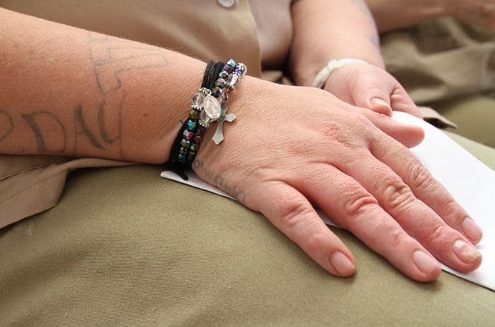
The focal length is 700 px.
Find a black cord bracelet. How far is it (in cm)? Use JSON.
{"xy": [191, 127], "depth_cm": 40.0}
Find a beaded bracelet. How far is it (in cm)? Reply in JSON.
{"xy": [205, 113], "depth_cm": 39.8}
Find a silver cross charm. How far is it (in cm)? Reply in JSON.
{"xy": [221, 124], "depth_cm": 40.5}
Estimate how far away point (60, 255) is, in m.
0.385
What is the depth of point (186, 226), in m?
0.382
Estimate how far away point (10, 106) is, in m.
0.386
